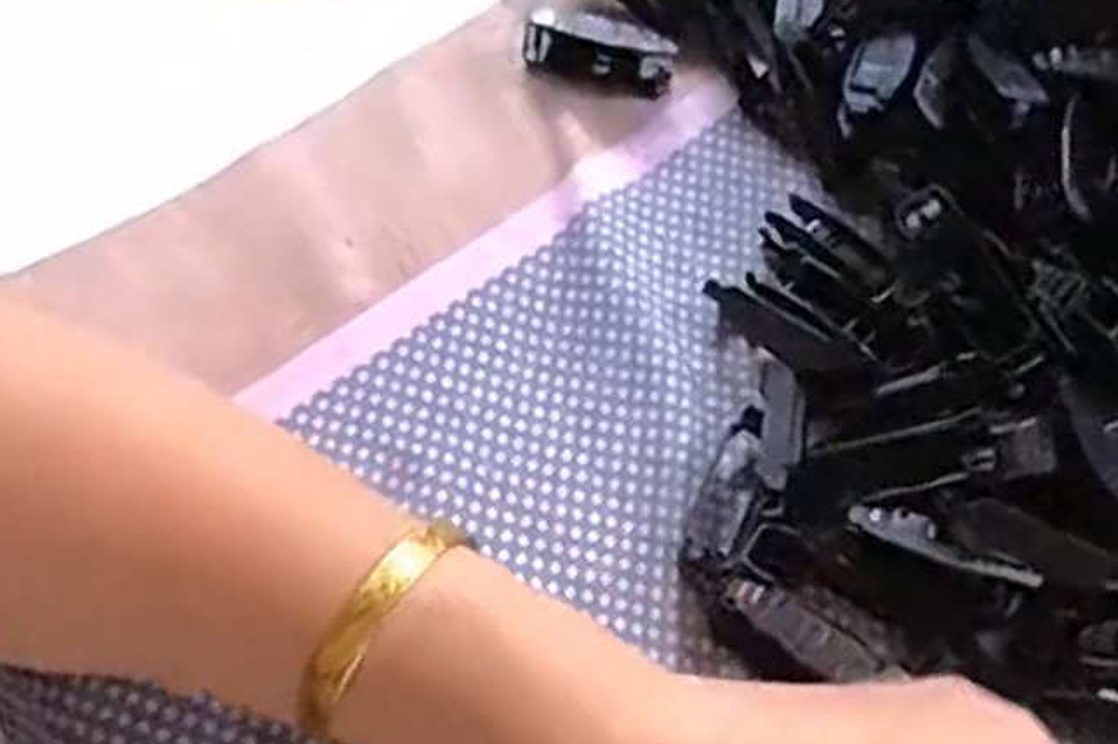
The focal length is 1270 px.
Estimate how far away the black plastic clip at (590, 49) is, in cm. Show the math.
Edges: (523, 32), (674, 68)
True span ~ 5.0 cm
Apparent span = sqrt((674 - 523)**2 + (68 - 32)**2) = 155 px
Distance from the camera = focal length * true span / apparent span = 1270 * 5.0 / 155 = 41.0 cm
